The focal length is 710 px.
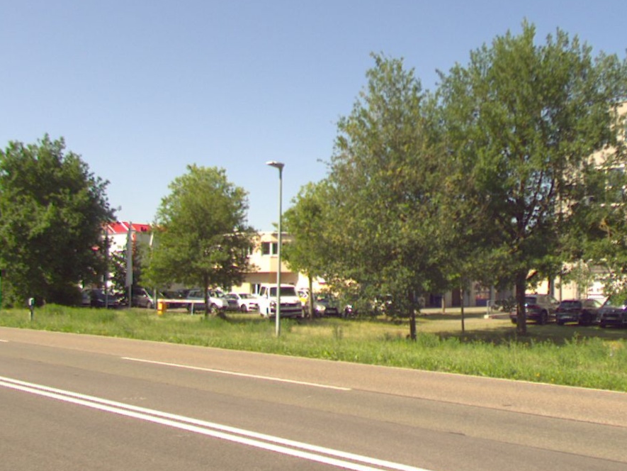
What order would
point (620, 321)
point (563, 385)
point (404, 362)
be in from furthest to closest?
point (620, 321)
point (404, 362)
point (563, 385)

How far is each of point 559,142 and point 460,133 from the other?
13.8 ft

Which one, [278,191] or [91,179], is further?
[91,179]

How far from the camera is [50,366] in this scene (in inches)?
509

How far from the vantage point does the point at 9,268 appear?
4254cm

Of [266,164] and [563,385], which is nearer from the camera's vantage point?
[563,385]

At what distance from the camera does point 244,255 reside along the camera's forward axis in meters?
33.3

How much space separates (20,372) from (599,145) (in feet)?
66.7

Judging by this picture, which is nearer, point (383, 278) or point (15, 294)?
point (383, 278)

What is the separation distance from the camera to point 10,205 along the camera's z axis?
46.7m

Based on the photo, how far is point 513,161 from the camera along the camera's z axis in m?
28.7

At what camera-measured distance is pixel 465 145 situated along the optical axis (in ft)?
96.3

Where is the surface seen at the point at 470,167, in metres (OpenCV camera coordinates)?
(6.11, -2.58, 27.14)

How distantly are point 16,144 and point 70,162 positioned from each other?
319cm

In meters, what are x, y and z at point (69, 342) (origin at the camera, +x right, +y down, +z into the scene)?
(-6.52, 2.82, 19.55)

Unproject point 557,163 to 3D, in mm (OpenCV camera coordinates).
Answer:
(9897, -2820, 27995)

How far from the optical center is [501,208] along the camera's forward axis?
3001cm

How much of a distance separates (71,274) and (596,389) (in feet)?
139

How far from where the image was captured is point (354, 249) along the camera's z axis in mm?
26215

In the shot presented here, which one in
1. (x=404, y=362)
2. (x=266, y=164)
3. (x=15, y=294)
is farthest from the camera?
(x=15, y=294)

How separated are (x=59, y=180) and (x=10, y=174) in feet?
9.05

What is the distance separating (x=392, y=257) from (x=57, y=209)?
1124 inches

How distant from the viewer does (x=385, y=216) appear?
23541mm
